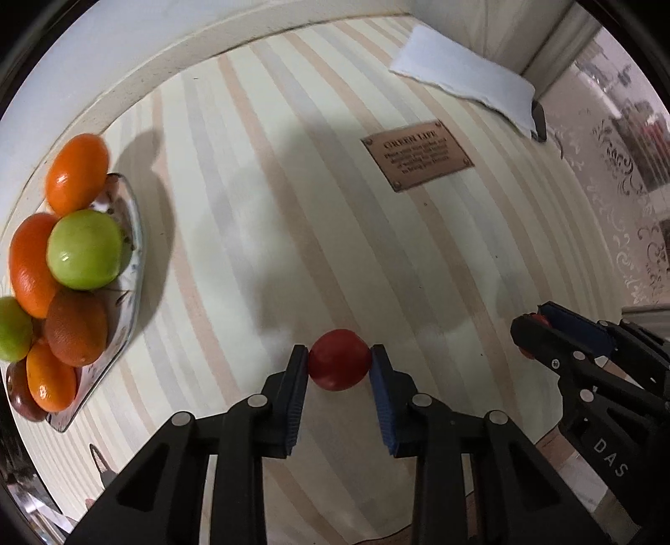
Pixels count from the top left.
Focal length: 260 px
Q: Looking at the small red tomato, how wide is it? [cm] Roughly is fine. Return JSON.
A: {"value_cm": 3}
Q: Guess how far the small red tomato is from the lens. [cm] Roughly is fine. Return JSON.
A: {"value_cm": 11}
